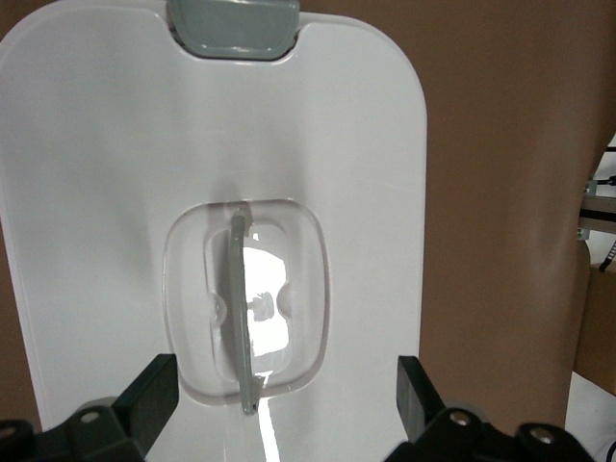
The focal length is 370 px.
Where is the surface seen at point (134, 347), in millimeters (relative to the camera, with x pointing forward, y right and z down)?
(211, -101, 64)

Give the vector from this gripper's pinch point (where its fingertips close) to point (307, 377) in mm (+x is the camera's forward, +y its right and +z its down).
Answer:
(84, 8, 33)

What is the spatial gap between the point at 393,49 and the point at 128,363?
9.29 inches

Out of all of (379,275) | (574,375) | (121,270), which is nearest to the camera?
(121,270)

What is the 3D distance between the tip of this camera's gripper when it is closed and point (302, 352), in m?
0.08

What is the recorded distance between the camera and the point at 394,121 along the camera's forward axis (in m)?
0.22

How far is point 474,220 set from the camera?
437 millimetres

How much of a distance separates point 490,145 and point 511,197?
0.234ft

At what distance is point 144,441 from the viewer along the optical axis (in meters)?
0.12

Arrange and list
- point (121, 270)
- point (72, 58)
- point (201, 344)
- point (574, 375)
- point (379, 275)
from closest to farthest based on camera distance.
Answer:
1. point (72, 58)
2. point (121, 270)
3. point (201, 344)
4. point (379, 275)
5. point (574, 375)

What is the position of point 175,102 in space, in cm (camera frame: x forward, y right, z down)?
(18.9, -6.9, -6.8)

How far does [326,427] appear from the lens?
0.26 m

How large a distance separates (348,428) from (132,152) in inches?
9.03

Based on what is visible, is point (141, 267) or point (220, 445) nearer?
point (141, 267)

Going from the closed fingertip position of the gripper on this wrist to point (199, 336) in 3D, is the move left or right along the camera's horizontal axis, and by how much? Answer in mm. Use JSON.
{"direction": "left", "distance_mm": 57}

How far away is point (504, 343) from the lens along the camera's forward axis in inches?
19.22

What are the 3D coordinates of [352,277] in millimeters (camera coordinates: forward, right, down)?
(241, 27, 27)

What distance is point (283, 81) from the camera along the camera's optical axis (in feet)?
0.66

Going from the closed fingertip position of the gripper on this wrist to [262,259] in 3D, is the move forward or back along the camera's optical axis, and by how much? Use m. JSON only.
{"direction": "forward", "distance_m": 0.059}

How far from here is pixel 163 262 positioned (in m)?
0.21

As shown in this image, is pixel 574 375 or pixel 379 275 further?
pixel 574 375

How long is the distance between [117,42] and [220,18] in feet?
0.17

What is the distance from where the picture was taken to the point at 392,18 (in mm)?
364

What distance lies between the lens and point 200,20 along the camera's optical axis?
180mm

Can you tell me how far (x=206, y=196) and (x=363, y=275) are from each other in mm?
109

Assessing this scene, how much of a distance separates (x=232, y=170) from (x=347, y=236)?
0.264 ft

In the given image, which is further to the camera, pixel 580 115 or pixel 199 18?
pixel 580 115
